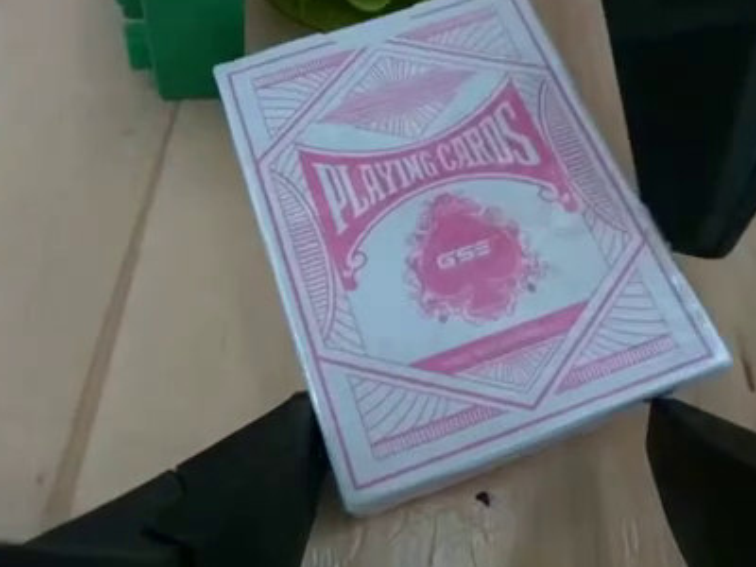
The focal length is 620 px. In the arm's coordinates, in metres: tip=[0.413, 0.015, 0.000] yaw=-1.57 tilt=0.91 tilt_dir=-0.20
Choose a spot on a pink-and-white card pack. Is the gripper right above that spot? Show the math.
Pink-and-white card pack: pixel (469, 257)
Spot straight below the gripper: (491, 420)
Gap right in the picture ≈ -0.007 m
Gap up in the picture ≈ 0.025 m
Picture right, in the arm's axes = (cos(yaw), sin(yaw)) = (cos(-1.57), sin(-1.57)) = (0.001, -1.000)
Picture up, in the arm's axes = (-sin(yaw), cos(yaw)) = (1.000, 0.001)
Move = gap right * picture right + gap up * picture up = -0.007 * (0.001, -1.000) + 0.025 * (1.000, 0.001) = (0.025, 0.007) m
New position = tip + move = (0.413, 0.015) + (0.025, 0.007) = (0.438, 0.022) m
Length of the move = sqrt(0.025^2 + 0.007^2) = 0.026 m
Lined up (within 0.02 m)? 0.026 >= 0.02, so no
